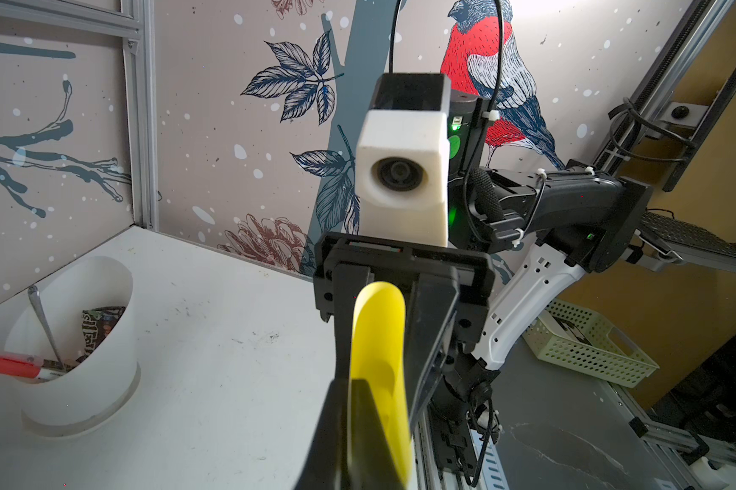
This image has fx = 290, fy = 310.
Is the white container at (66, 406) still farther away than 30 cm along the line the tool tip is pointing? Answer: No
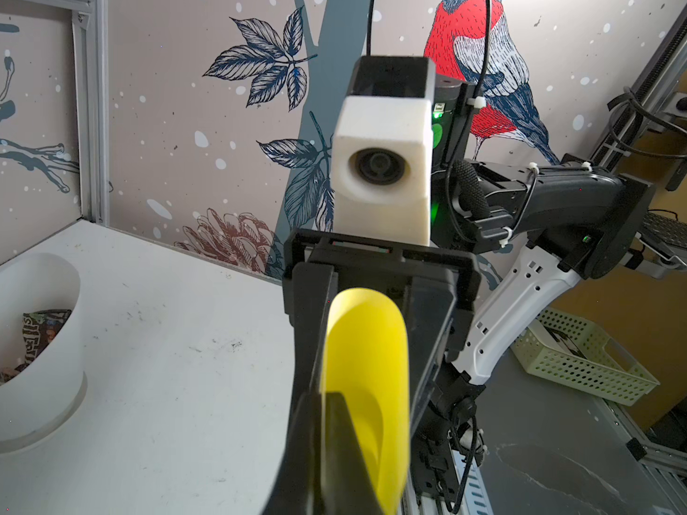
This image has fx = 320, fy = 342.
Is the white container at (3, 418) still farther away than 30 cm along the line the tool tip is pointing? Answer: No
